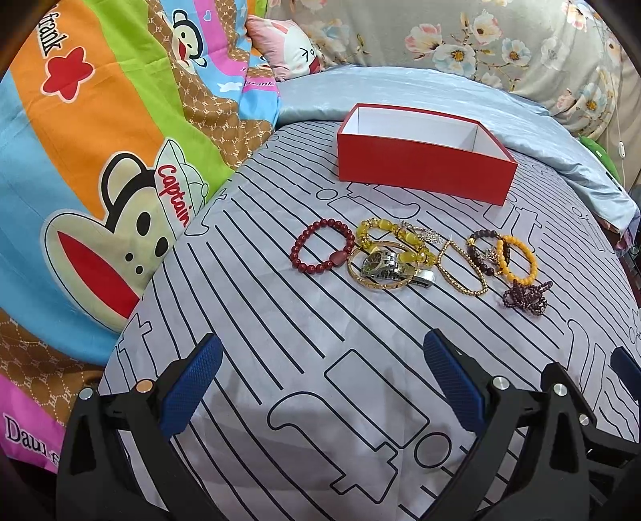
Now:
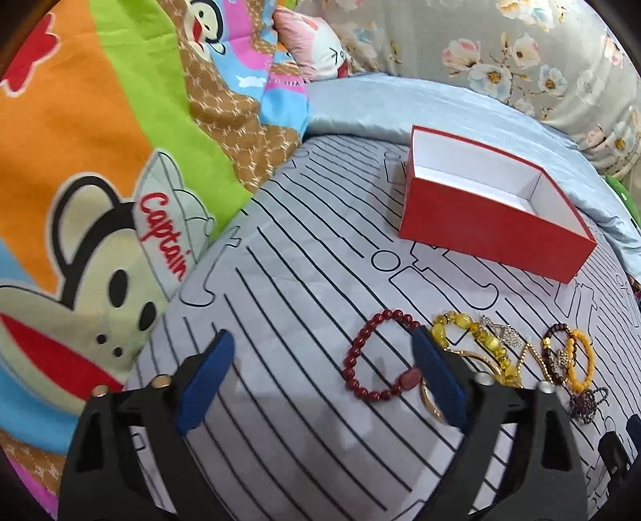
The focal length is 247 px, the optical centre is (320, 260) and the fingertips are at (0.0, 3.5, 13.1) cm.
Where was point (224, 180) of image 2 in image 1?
[213, 162]
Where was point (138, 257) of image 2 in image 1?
[156, 206]
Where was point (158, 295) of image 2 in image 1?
[169, 233]
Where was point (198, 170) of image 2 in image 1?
[195, 153]
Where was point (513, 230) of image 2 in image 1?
[426, 160]
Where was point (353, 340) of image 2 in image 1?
[298, 237]
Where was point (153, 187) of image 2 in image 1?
[166, 161]
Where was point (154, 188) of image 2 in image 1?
[166, 162]
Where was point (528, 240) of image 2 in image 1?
[443, 167]
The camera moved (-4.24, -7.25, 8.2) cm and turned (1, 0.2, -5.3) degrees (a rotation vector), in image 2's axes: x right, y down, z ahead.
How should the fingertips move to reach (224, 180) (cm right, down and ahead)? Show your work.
Match in image 1: (213, 162)
Lens distortion: too large to triangulate
Depth by eye ≈ 26.7 cm
Right of the camera ≈ -11.5 cm
Down from the camera ≈ -9.5 cm
From the fingertips = (right, down, depth) − fingertips = (-11.5, -9.5, 26.7) − (0.0, 3.5, 13.1) = (-11.5, -13.0, 13.6) cm
Between the fingers? no
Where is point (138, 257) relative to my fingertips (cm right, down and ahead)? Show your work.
Match in image 1: (156, 206)
Lens distortion: too large to triangulate
Depth by eye ≈ 14.9 cm
Right of the camera ≈ -13.8 cm
Down from the camera ≈ -0.2 cm
From the fingertips = (right, down, depth) − fingertips = (-13.8, -0.2, 14.9) − (0.0, 3.5, 13.1) = (-13.8, -3.7, 1.8) cm
Between the fingers? no
